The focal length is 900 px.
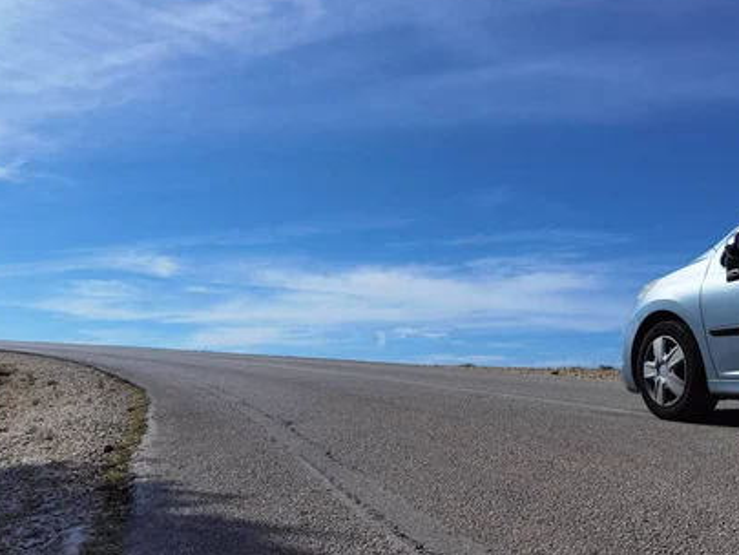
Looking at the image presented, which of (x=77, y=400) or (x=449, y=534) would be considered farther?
(x=77, y=400)

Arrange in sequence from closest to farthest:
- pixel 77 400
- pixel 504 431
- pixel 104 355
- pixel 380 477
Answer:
1. pixel 380 477
2. pixel 504 431
3. pixel 77 400
4. pixel 104 355

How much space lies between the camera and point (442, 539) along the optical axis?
3.64 metres

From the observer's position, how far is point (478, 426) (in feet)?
22.4

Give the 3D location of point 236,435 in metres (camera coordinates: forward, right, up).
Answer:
(6.67, -0.98, -1.16)

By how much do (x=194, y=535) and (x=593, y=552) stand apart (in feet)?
5.46

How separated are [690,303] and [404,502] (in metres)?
3.24

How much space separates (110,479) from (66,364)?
12665 millimetres

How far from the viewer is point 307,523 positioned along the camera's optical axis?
3.99 meters

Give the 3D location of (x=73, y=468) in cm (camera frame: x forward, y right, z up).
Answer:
(553, -179, -116)

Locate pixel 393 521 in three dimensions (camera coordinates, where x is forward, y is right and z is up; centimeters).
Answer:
(397, 11, -108)

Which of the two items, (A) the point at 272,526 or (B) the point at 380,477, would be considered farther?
(B) the point at 380,477

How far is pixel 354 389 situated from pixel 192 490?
5752mm

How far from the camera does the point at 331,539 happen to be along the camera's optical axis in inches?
146

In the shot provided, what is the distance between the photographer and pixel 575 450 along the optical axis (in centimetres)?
559

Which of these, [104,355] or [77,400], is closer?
[77,400]

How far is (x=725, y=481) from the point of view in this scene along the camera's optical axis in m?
4.55

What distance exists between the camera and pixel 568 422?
6854 mm

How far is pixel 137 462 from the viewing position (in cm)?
563

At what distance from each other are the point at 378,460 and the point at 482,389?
198 inches

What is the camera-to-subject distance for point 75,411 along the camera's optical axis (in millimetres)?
8831

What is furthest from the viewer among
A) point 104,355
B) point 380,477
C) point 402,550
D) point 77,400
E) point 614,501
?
point 104,355

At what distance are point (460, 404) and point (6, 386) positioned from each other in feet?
25.6
